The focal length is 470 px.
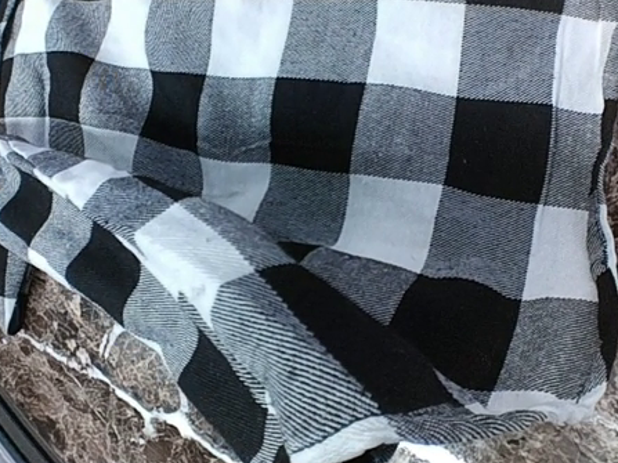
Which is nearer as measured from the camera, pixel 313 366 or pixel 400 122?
pixel 313 366

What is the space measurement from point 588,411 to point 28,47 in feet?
1.141

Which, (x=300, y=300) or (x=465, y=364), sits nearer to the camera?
(x=300, y=300)

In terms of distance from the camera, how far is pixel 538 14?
0.156m

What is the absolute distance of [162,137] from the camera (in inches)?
8.65

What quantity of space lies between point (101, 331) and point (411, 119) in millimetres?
216

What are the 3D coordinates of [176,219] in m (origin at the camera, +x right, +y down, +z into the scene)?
(-0.042, -0.004, 0.147)

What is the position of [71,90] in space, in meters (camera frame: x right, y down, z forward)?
(-0.129, -0.076, 0.227)

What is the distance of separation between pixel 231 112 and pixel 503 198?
0.122 meters

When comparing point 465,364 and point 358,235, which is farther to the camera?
point 358,235

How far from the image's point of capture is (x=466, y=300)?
6.79 inches

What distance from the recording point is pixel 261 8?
195 mm

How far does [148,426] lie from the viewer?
0.835 feet

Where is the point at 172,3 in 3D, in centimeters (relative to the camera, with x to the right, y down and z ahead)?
(-6.7, -11.1, 20.6)

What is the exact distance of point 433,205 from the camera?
0.181 meters

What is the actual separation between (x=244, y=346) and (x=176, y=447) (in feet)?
0.589

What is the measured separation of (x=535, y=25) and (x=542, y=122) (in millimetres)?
38

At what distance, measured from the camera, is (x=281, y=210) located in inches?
8.01

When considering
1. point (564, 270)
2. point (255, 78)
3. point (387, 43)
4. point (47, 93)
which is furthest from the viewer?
point (47, 93)

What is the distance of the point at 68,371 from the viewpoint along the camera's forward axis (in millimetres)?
283

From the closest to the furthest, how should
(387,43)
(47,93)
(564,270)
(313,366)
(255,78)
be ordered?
(313,366)
(564,270)
(387,43)
(255,78)
(47,93)

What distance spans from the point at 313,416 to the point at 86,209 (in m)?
0.122

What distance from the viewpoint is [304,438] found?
8.6 cm
